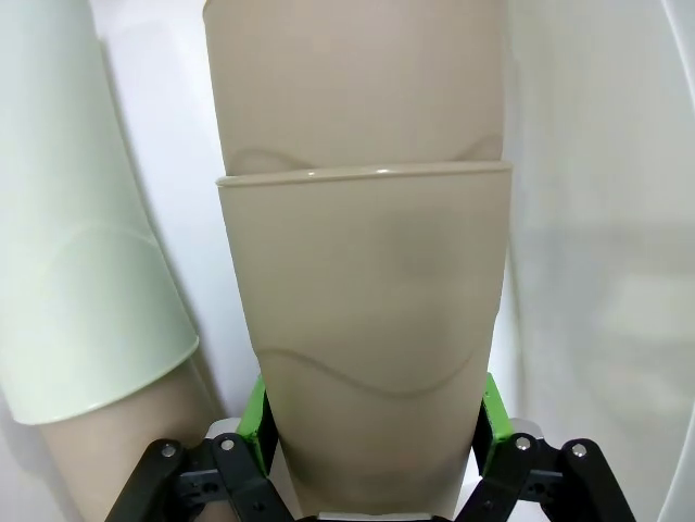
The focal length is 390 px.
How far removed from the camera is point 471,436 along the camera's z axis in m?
0.106

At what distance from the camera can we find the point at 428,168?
0.207 ft

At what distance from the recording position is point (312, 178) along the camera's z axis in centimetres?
6.4

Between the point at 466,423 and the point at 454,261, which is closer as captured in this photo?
the point at 454,261

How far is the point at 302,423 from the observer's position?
0.307ft

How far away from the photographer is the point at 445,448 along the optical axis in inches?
3.85

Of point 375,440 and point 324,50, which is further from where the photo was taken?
point 375,440

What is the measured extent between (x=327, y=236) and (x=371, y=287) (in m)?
0.013

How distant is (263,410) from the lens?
0.112 m

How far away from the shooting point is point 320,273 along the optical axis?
0.072 metres

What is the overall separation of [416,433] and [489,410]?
0.031m

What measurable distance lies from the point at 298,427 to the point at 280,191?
6.1 centimetres

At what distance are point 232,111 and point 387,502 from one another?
0.108 metres

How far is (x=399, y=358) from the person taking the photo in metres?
0.079

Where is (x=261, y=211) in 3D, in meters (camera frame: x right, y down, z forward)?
(-0.015, -0.012, 0.069)

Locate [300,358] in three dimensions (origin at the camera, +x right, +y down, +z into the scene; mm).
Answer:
(-10, 17, 82)

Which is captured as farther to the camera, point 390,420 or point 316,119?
point 390,420

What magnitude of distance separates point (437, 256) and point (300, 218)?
2.6 centimetres

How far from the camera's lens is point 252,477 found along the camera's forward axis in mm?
83

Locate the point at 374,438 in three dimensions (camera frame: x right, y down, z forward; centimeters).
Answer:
(0.7, 4.0, 9.0)
